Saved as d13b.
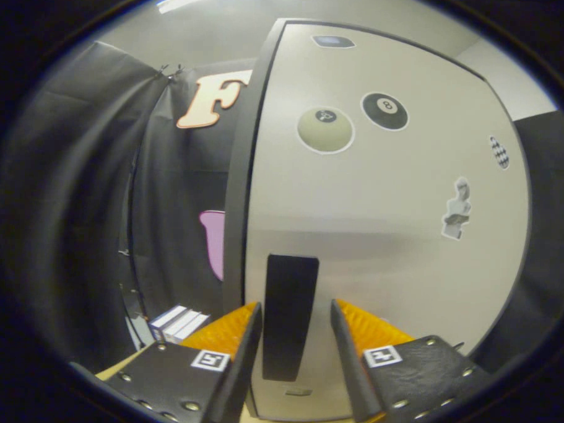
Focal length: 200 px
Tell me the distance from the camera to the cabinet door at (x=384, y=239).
It's 5.4 inches away.

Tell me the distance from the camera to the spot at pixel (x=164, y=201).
23.0 inches or so.

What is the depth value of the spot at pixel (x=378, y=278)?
Depth: 5.4 inches.

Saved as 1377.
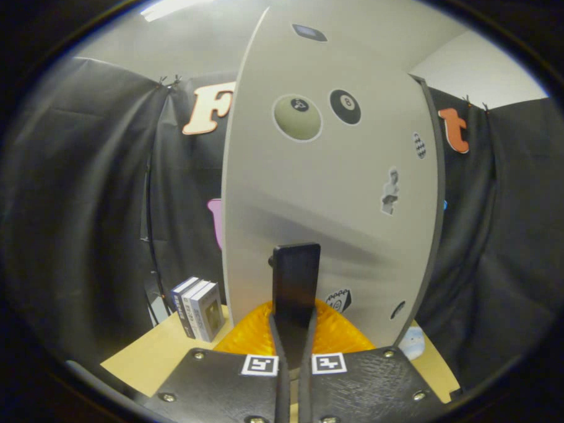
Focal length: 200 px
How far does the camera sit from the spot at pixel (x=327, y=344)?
3.0 inches or so.

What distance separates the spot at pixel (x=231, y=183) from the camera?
It's about 4.5 inches away.

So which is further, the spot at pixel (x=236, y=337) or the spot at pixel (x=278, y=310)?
The spot at pixel (x=278, y=310) is more distant.

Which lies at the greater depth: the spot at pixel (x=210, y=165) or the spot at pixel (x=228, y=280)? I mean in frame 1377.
The spot at pixel (x=210, y=165) is deeper.

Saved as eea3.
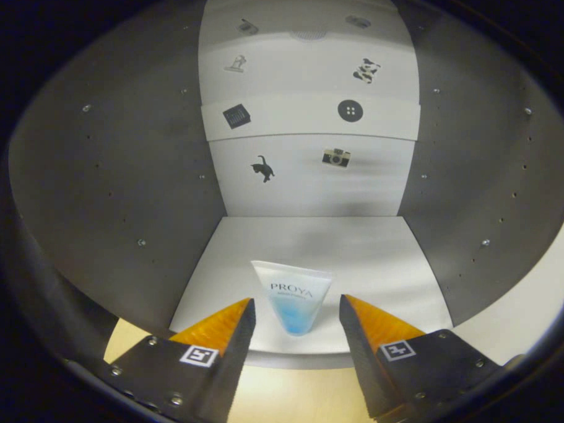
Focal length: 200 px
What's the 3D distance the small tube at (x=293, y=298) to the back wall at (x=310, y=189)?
approx 10.3 inches

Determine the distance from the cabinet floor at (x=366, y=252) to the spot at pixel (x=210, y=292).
About 8.9 inches apart.

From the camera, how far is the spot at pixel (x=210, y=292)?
It's 9.1 inches away.

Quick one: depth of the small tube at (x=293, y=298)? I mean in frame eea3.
I'd estimate 4.7 inches.

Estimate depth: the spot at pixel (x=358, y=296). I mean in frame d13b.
Roughly 5.4 inches.

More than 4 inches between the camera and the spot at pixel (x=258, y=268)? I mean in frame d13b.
yes

